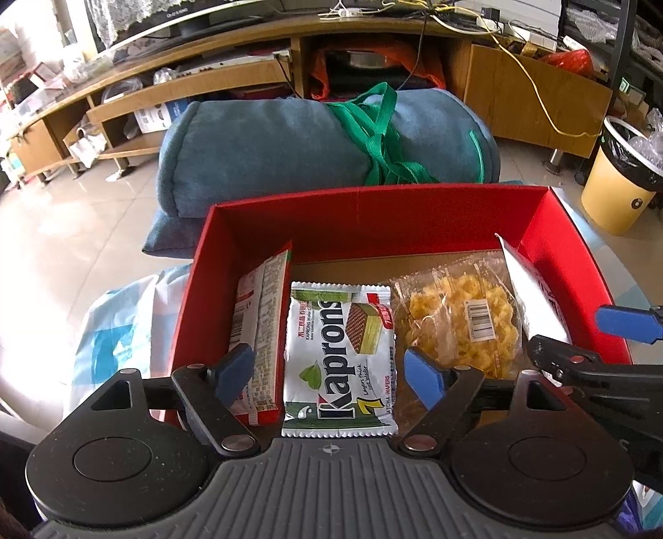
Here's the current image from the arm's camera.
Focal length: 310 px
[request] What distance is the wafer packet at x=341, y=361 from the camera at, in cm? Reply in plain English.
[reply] The wafer packet at x=341, y=361 sits about 15.3 centimetres away.
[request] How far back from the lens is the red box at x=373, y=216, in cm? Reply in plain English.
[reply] I'd say 23.0 centimetres.
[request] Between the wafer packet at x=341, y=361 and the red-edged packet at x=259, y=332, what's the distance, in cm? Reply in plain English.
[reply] The distance is about 6.9 centimetres.
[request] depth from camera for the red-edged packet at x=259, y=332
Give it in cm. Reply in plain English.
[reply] 19.9 centimetres.
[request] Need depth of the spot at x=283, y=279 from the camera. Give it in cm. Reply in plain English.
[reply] It's 21.1 centimetres away.
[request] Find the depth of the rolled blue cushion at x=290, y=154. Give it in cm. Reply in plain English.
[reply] 24.9 centimetres or so.
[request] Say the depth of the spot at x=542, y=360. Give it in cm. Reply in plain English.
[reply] The depth is 12.2 centimetres.
